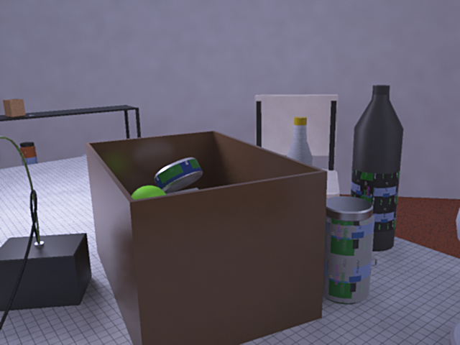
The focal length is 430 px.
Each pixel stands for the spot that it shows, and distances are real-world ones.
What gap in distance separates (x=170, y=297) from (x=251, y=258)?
11.1 cm

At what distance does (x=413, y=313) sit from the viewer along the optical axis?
62.8cm

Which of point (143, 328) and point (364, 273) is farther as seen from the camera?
point (364, 273)

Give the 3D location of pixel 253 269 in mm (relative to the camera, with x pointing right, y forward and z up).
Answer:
(30, 549, -124)

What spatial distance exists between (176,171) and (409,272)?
441mm

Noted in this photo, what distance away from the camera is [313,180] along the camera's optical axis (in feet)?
1.83

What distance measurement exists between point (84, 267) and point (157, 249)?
0.28m

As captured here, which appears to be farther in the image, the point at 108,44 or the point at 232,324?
the point at 108,44

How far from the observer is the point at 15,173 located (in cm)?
146.0

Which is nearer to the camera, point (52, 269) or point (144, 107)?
point (52, 269)

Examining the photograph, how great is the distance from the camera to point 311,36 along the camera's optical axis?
10.043 feet

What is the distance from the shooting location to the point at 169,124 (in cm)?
345.0

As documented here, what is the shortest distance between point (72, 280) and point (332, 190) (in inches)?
56.83

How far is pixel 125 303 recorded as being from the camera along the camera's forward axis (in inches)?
23.07

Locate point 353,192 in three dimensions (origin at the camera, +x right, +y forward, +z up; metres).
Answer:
(0.239, 0.832, -0.040)

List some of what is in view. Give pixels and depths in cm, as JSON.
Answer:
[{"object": "jar", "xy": [348, 249], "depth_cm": 62.4}]

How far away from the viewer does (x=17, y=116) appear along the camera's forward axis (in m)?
1.98

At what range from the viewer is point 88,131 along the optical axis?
3.61 m
